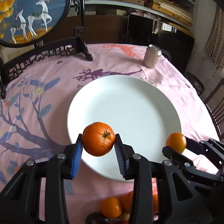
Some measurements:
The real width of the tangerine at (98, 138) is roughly 0.04 m.
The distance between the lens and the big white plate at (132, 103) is 0.26 m.
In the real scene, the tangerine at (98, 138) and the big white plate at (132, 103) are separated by 0.18 m, point to point.
